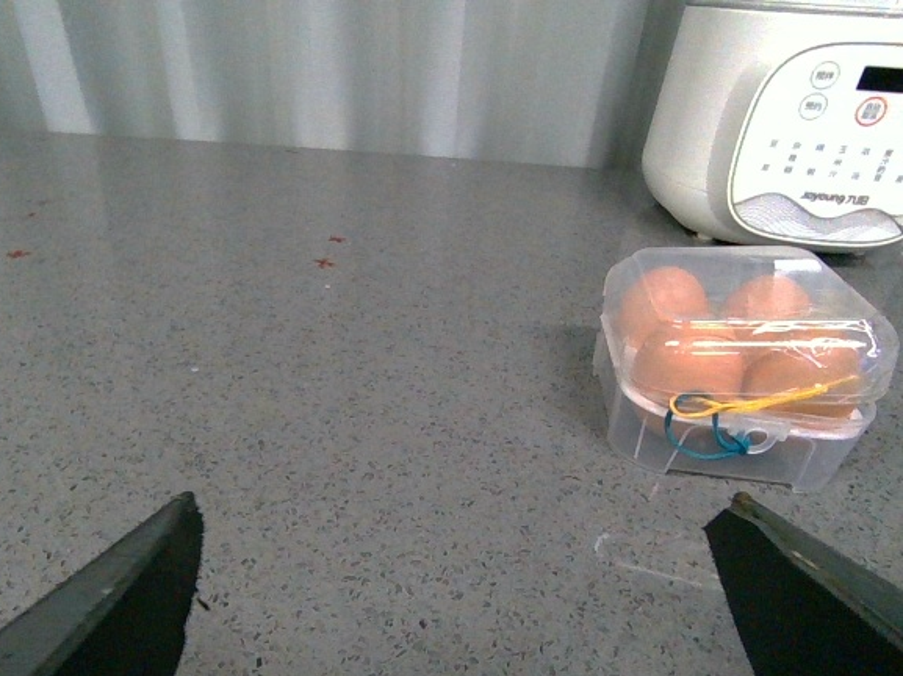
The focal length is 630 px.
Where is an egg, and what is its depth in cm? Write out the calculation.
Location: (669, 293)
Endpoints: (617, 320), (700, 285)
Apparent size = sqrt((700 - 617)^2 + (320 - 285)^2) = 90 px
Actual size ≈ 4.1 cm
Depth = focal length * actual size / apparent size = 630 * 4.1 / 90 = 28.7 cm
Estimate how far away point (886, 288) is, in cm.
45.9
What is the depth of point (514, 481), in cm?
25.5
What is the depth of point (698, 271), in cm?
29.0
